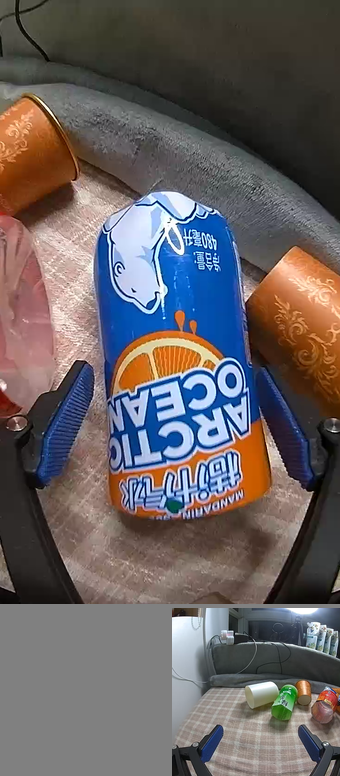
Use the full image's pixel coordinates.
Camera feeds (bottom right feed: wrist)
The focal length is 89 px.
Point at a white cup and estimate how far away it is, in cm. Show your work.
Position in the image: (261, 694)
Edges: (259, 683), (264, 704)
Size in pixels = √((264 − 259)² + (704 − 683)²) = 22 px
Actual size ≈ 6.8 cm
Depth = focal length × actual size ÷ size in pixels = 89 × 6.8 ÷ 22 = 27.5 cm
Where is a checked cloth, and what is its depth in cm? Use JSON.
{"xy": [248, 740], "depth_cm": 19.4}
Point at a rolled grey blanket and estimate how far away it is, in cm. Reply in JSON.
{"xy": [277, 678], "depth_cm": 38.3}
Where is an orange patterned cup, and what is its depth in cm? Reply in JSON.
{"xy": [304, 693], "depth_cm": 27.8}
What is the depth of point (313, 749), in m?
0.064
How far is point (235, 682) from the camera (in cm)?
37.9
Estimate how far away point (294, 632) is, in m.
0.335
